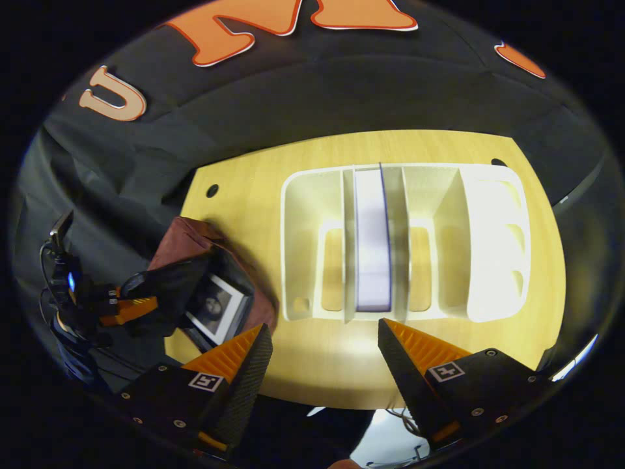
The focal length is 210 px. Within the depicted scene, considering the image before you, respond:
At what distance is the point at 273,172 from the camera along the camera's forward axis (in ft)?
1.886

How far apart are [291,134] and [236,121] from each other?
0.153m

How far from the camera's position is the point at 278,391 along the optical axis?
0.358 meters

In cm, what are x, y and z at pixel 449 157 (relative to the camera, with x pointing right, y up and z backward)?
(34.1, 22.8, -42.7)

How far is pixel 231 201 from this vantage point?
1.915 ft

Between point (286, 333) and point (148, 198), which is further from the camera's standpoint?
point (148, 198)

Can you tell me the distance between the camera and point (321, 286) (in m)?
0.429

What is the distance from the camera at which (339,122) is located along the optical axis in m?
0.463

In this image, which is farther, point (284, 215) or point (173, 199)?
point (173, 199)

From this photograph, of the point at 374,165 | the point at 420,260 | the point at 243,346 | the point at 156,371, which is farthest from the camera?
the point at 420,260

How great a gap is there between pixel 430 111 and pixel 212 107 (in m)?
0.517

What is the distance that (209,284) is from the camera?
1.435ft

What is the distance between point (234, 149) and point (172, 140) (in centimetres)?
20.5

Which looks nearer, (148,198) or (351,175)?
(351,175)

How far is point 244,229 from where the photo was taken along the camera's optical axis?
0.537 m

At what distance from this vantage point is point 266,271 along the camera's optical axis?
480 mm

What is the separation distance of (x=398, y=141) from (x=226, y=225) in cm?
52.6

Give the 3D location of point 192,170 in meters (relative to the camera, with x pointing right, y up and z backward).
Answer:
(-0.385, 0.245, -0.592)

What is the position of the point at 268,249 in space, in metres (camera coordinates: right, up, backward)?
(-0.103, -0.038, -0.499)

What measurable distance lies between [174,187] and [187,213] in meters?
0.120

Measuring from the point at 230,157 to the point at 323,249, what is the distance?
490 mm

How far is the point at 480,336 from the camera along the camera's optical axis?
0.915 feet

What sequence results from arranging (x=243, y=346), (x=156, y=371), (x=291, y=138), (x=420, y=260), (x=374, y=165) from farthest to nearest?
(x=291, y=138)
(x=420, y=260)
(x=374, y=165)
(x=243, y=346)
(x=156, y=371)
